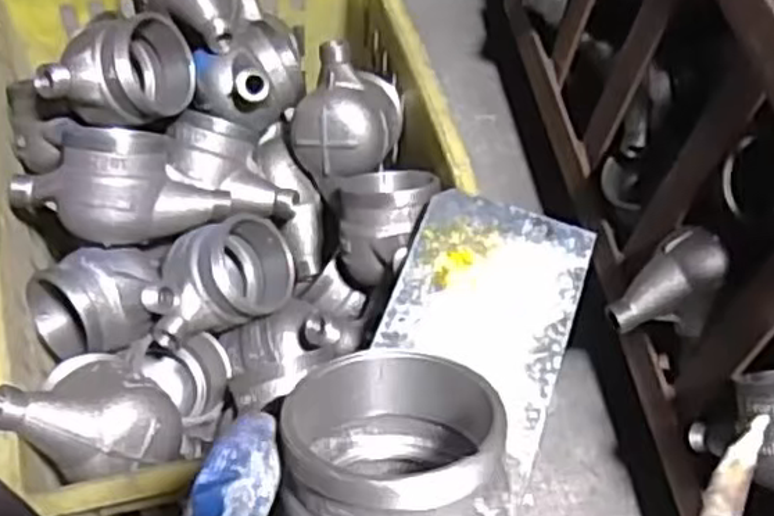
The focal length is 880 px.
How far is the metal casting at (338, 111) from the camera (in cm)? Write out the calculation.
Edge pixels: (393, 85), (311, 179)
Actual size ~ 10.7 cm
Size in the image = sqrt((393 - 311)**2 + (179 - 85)**2) = 125 px
Distance from the camera = focal length * actual size / size in the image = 880 * 10.7 / 125 = 75.3 cm
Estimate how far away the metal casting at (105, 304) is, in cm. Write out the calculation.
Edge pixels: (27, 283), (158, 283)
Actual size ~ 10.2 cm
Size in the image = 158 - 27 = 131 px
Distance from the camera = focal length * actual size / size in the image = 880 * 10.2 / 131 = 68.5 cm
